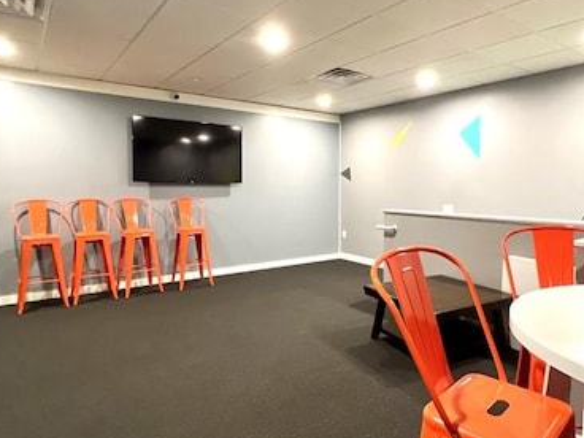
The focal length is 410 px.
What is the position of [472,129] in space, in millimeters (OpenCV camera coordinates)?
(2213, -1094, 4626)

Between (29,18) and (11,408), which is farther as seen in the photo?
(29,18)

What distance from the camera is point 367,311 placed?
4.01 metres

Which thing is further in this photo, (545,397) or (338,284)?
(338,284)

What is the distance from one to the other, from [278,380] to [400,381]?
2.59 feet

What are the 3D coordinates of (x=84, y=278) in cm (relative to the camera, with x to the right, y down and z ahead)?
(-224, 66, 504)

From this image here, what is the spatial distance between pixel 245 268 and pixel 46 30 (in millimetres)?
3650

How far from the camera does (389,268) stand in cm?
113

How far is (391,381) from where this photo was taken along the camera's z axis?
2576mm

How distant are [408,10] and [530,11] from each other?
2.72 ft

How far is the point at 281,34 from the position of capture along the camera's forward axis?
317 cm

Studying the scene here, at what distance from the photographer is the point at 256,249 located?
243 inches

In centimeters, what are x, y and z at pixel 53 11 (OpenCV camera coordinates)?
(-156, -140, 300)

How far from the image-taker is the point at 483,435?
3.12ft

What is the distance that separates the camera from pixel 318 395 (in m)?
2.47

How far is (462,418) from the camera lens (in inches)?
40.7

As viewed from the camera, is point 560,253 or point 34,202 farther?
point 34,202

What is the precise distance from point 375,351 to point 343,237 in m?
3.87

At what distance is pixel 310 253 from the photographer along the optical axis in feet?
21.8

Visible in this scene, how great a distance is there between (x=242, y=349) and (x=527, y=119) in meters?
3.62

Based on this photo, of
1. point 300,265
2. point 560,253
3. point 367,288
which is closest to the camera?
point 560,253

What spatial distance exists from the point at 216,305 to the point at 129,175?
2016 millimetres

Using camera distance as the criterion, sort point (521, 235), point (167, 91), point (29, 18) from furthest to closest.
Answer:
point (167, 91), point (29, 18), point (521, 235)
